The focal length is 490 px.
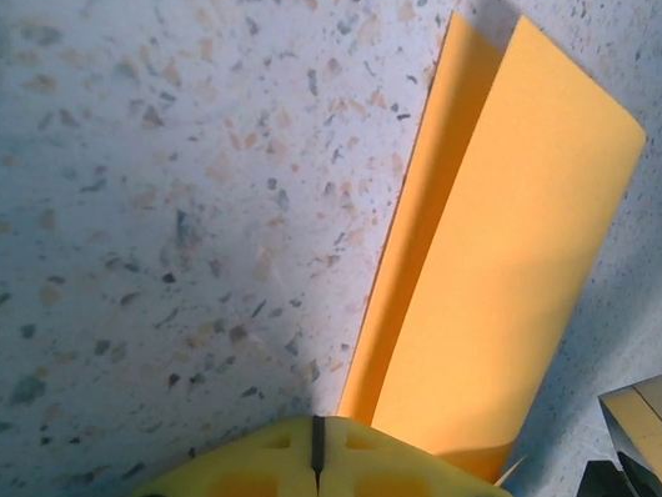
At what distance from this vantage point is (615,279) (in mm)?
215

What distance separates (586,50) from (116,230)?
13.0cm

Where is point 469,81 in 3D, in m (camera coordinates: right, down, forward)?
(0.027, -0.033, 0.098)

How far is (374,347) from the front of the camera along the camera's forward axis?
0.327 feet

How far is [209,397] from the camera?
7.4 centimetres

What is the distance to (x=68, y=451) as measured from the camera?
60 mm

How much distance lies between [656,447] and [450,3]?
0.388 feet

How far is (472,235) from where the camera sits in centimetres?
11.0

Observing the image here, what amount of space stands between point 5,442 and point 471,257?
93mm

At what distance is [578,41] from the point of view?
12.7 cm

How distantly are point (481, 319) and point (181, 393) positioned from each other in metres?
0.080

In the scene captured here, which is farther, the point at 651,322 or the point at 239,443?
the point at 651,322

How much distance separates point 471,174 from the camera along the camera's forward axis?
4.10 inches

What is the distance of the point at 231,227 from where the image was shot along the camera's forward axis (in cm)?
6.8

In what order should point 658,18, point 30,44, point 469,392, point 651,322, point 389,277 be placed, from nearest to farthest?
point 30,44 < point 389,277 < point 469,392 < point 658,18 < point 651,322

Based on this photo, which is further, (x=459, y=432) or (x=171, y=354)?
(x=459, y=432)

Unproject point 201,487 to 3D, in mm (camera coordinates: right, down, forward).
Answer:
(-18, 32, 64)

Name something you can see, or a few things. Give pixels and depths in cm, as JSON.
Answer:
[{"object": "silver block", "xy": [656, 447], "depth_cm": 12.4}]
